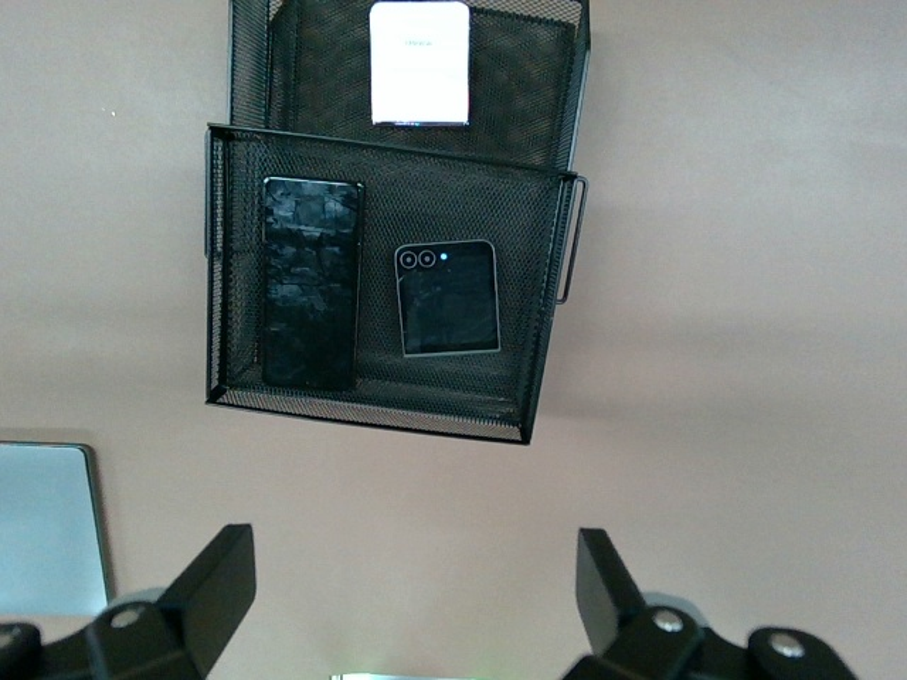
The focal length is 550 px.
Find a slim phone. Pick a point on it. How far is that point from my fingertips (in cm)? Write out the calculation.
Where the fingertips would meet: pixel (421, 541), depth ≈ 16.4 cm
Slim phone: pixel (313, 216), depth ≈ 38.5 cm
Ahead = object depth − fingertip depth = 38.5 − 16.4 = 22.1 cm
Right of the fingertips ≈ -9.0 cm
Down from the fingertips ≈ -14.9 cm
Total distance = √(ahead² + right² + down²) = √(22.1² + (-9.0)² + (-14.9)²) = 28.1 cm
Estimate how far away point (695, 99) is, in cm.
48.7
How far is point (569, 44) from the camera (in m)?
0.48
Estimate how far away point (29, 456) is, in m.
0.58
